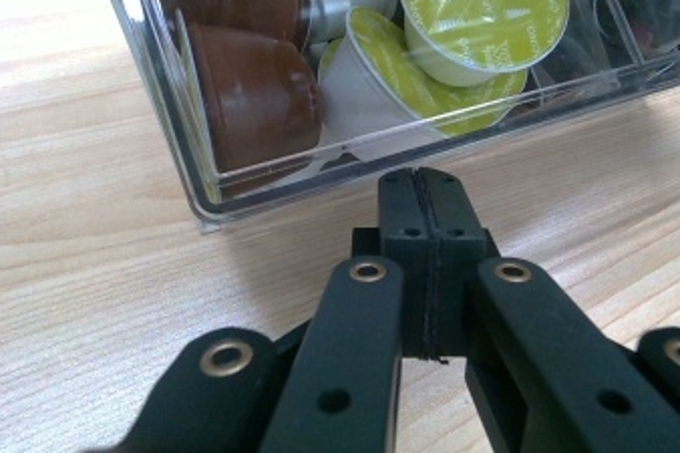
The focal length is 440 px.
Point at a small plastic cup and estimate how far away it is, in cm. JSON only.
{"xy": [485, 15], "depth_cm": 12.8}
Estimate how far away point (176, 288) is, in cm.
16.3
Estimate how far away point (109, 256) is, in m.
0.166
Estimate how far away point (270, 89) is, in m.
0.112
